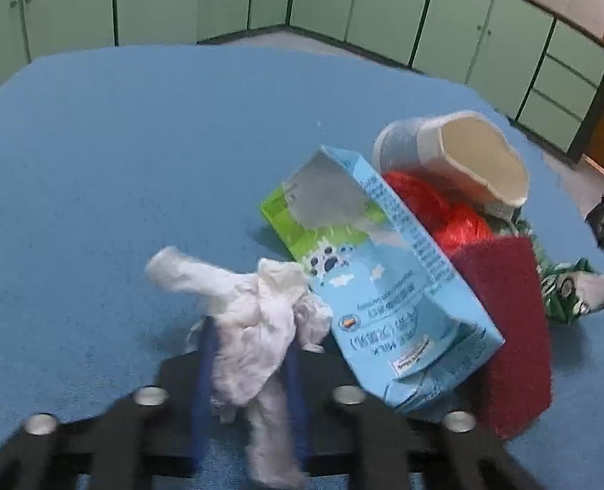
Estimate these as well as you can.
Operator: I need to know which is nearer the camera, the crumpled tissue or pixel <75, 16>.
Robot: crumpled tissue
